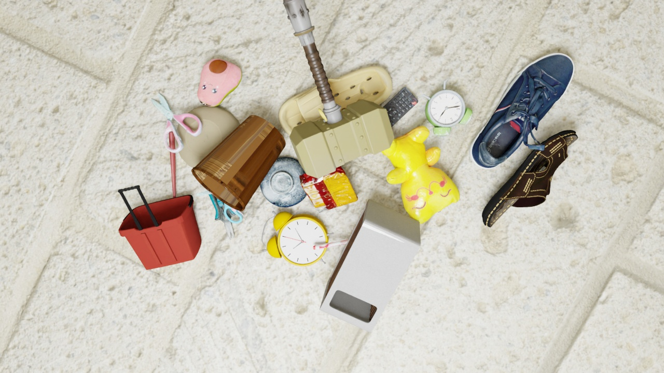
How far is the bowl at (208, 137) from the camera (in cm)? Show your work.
Opposite edges: (180, 156), (228, 110)
Physical span across the line of sight ≈ 14.6 cm
Apparent span = √((228 − 180)² + (156 − 110)²) = 66 px
Focal length ≈ 480 px
Distance = focal length × physical span / apparent span = 480 × 14.6 / 66 = 106.2 cm
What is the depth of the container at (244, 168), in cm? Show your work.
Opposite edges: (267, 121), (213, 195)
Physical span across the line of sight ≈ 19.2 cm
Apparent span = √((267 − 213)² + (195 − 121)²) = 92 px
Distance = focal length × physical span / apparent span = 480 × 19.2 / 92 = 100.2 cm
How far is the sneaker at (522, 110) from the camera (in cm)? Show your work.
Opposite edges: (563, 53), (489, 167)
Physical span across the line of sight ≈ 28.1 cm
Apparent span = √((563 − 489)² + (167 − 53)²) = 136 px
Distance = focal length × physical span / apparent span = 480 × 28.1 / 136 = 99.2 cm
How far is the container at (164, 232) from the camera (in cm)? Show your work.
Opposite edges: (139, 186), (139, 259)
Physical span across the line of sight ≈ 15.4 cm
Apparent span = 259 − 186 = 73 px
Distance = focal length × physical span / apparent span = 480 × 15.4 / 73 = 101.3 cm
